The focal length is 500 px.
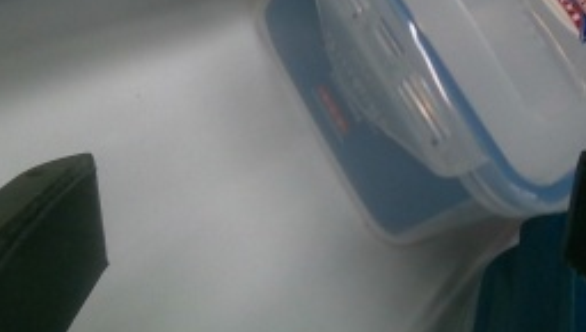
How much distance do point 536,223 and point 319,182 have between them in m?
0.07

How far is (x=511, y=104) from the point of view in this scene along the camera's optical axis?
142mm

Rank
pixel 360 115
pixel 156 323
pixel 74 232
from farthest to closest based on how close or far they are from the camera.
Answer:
pixel 360 115 → pixel 156 323 → pixel 74 232

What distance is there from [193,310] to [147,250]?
2.2cm

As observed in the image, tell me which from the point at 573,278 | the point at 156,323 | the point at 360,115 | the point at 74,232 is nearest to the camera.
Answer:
the point at 74,232

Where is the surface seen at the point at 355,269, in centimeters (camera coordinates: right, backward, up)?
(2.2, -17.9, -3.6)

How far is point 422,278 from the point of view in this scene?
190 mm

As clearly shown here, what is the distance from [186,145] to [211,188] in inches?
0.68

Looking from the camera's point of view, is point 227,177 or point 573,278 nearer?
point 573,278

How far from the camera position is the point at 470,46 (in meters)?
0.14

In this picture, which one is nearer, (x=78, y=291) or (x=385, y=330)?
(x=78, y=291)

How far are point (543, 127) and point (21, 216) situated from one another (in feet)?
0.45

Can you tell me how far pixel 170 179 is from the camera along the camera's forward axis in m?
0.16

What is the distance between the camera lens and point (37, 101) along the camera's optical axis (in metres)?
0.15

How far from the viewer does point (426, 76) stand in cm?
13.4

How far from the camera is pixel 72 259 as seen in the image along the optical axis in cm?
7.8

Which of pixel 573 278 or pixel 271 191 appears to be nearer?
pixel 573 278

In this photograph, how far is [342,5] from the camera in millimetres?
146

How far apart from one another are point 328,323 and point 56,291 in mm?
109

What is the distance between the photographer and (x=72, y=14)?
166 mm

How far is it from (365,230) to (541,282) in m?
0.07

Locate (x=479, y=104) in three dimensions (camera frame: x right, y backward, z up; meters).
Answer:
(0.051, -0.136, 0.017)

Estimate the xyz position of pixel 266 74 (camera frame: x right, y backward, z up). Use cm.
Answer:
(-1.0, -19.3, 3.6)
